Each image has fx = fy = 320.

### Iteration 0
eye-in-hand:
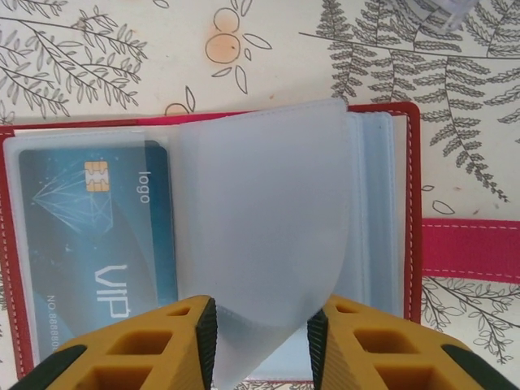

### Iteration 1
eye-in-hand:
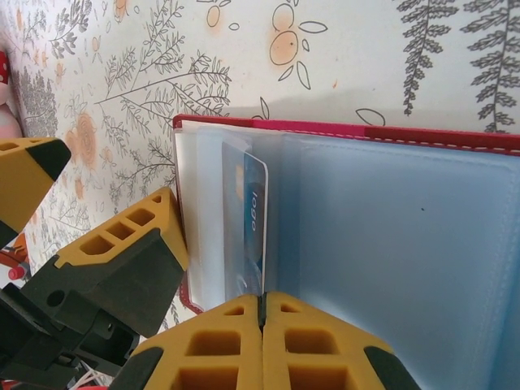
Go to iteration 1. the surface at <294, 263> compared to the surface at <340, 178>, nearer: the surface at <340, 178>
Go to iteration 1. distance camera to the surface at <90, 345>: 5.2 inches
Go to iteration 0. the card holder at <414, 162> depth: 4.6 inches
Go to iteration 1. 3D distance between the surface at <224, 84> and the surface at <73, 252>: 3.5 inches
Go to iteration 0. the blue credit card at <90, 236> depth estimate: 4.7 inches
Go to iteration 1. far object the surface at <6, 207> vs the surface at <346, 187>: the surface at <6, 207>
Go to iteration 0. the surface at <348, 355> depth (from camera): 2.4 inches
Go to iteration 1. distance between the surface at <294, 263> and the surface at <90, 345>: 3.6 inches
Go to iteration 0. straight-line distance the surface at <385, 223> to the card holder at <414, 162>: 1.0 inches
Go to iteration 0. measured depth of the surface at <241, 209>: 3.7 inches
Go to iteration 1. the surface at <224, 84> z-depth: 5.3 inches
